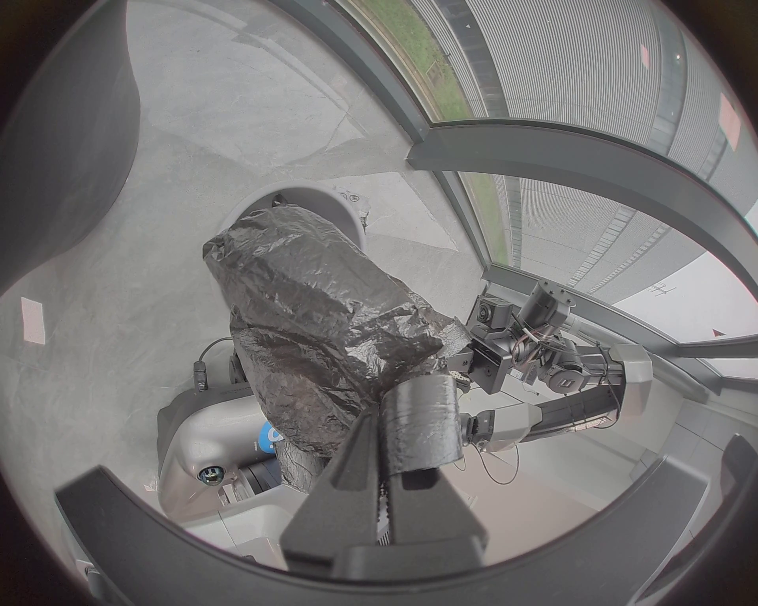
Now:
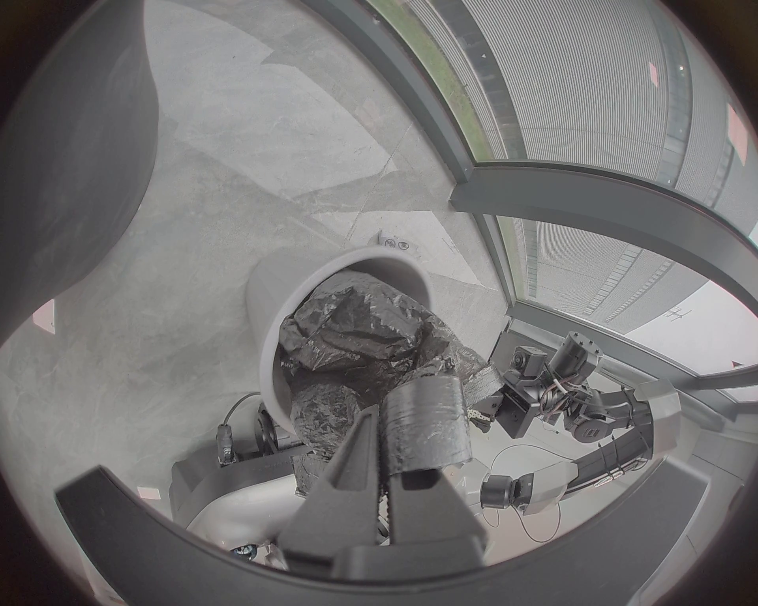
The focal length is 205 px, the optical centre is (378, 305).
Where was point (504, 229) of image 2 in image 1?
[470, 189]
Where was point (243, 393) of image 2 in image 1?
[217, 338]
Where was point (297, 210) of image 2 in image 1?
[256, 171]
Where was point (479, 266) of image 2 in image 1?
[446, 225]
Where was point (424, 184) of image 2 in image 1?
[378, 144]
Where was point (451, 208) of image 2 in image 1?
[408, 167]
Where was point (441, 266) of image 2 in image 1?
[402, 222]
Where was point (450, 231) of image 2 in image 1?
[409, 189]
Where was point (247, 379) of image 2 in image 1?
[220, 324]
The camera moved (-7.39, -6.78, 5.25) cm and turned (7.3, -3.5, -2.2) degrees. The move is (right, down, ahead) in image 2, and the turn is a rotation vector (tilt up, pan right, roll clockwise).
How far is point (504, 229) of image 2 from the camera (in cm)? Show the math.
Same point in image 1: (470, 189)
Lens distortion: too large to triangulate
Depth ~ 79.7 cm
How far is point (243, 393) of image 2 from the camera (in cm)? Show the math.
Same point in image 1: (217, 338)
Lens distortion: too large to triangulate
Depth ~ 36.3 cm
